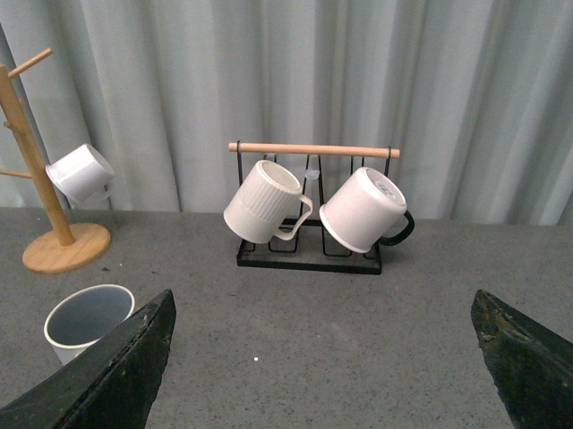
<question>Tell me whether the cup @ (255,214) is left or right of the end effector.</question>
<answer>From what I can see, left.</answer>
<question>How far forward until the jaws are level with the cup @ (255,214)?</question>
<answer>35.0 centimeters or so.</answer>
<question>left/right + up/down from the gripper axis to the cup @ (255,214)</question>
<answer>Move the gripper 5.3 centimeters left and 16.9 centimeters down.</answer>
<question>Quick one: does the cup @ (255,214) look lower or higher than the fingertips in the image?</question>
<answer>In the image, the cup @ (255,214) appears higher than the fingertips.</answer>
